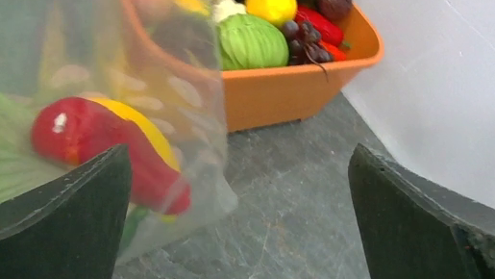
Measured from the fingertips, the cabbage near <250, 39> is 12.2 inches away.
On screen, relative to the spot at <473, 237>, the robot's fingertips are higher.
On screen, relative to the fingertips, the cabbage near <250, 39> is higher.
